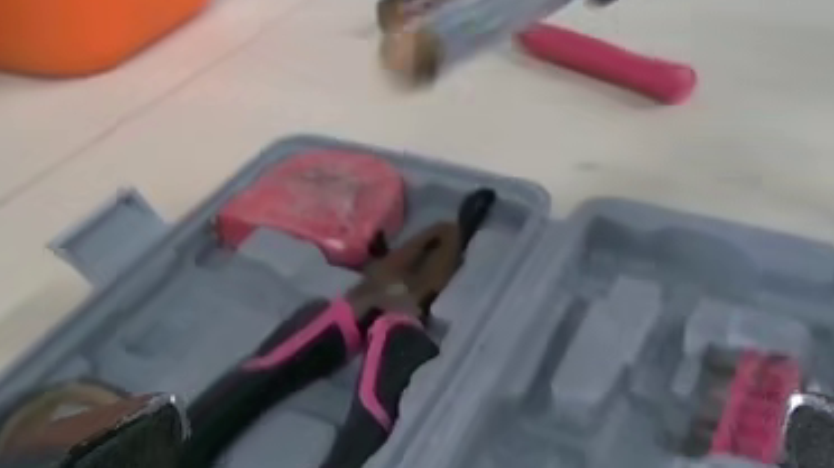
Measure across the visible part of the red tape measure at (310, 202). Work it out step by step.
Physical span ≈ 6.0 cm
Edge pixels: (246, 190), (402, 219)
Apparent span = √((402 − 246)² + (219 − 190)²) = 159 px
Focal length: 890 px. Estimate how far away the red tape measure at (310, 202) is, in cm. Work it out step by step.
Distance from the camera = focal length × physical span ÷ apparent span = 890 × 6.0 ÷ 159 = 33.6 cm
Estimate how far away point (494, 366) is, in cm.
25.7
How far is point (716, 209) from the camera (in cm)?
35.3
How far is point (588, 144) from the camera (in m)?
0.395
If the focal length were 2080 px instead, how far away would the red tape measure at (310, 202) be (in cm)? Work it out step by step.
Distance from the camera = focal length × physical span ÷ apparent span = 2080 × 6.0 ÷ 159 = 78.5 cm
